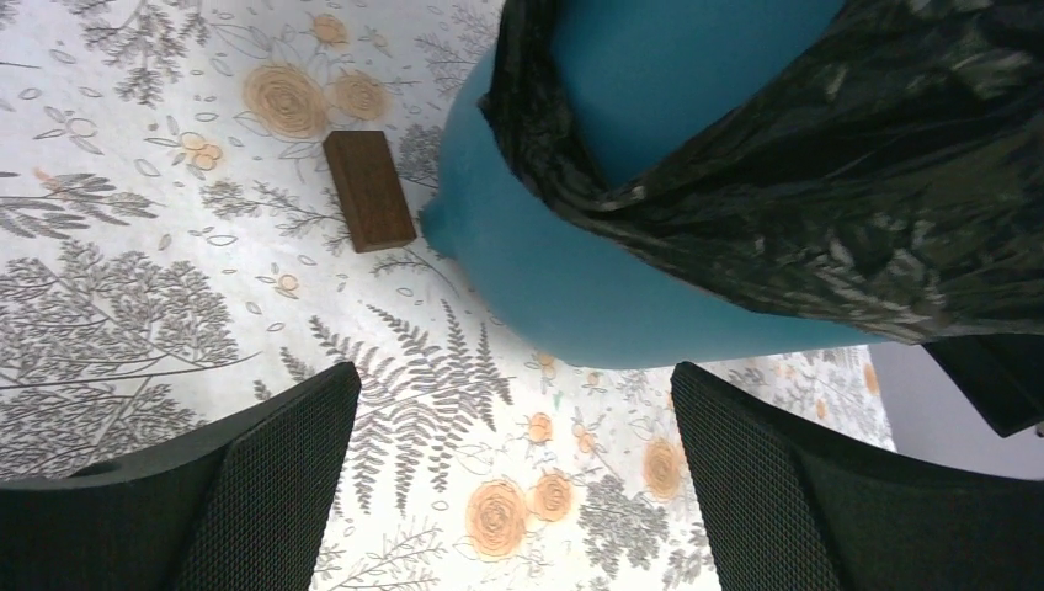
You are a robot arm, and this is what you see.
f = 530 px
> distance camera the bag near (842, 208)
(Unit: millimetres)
123 mm
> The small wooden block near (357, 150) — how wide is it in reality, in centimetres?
3.1 cm
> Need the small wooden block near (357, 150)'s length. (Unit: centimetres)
6.1 cm
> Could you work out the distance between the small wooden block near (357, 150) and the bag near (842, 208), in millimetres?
216 mm
